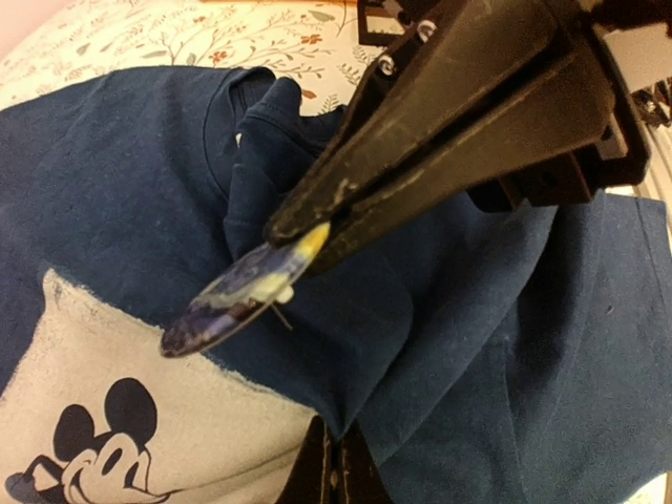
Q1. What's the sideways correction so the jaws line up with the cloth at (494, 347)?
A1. The left/right gap between the gripper fingers and the cloth at (494, 347) measures 2.6 in right.

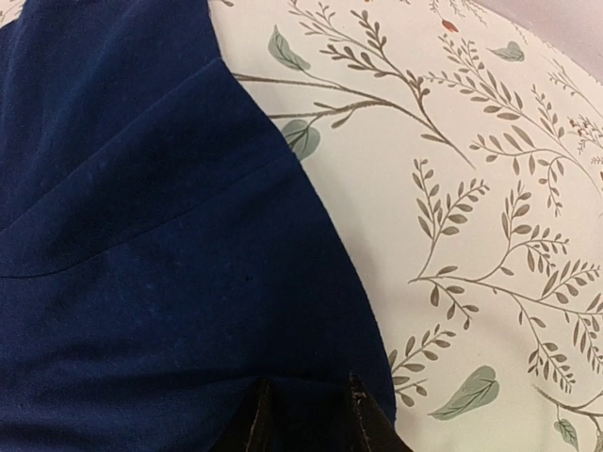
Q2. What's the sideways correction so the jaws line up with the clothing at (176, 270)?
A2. The left/right gap between the gripper fingers and the clothing at (176, 270) measures 1.7 in left.

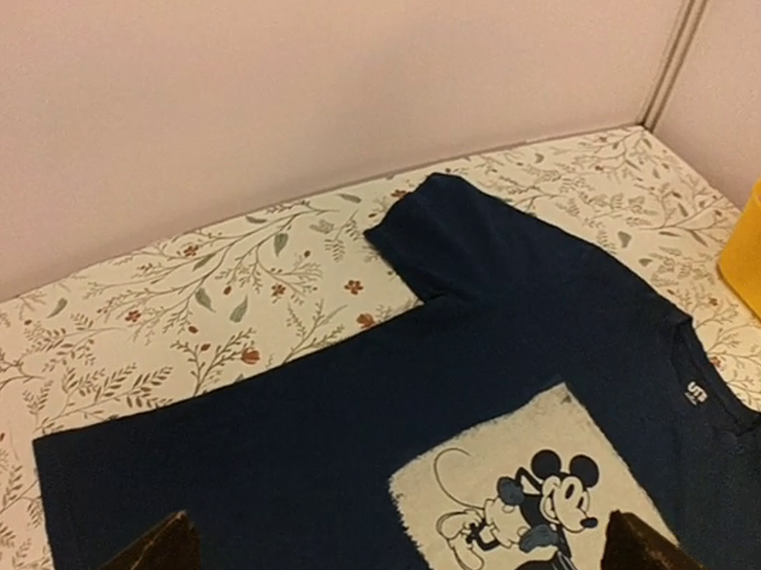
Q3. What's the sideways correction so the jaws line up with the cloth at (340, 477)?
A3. The left/right gap between the gripper fingers and the cloth at (340, 477) measures 1.8 in left.

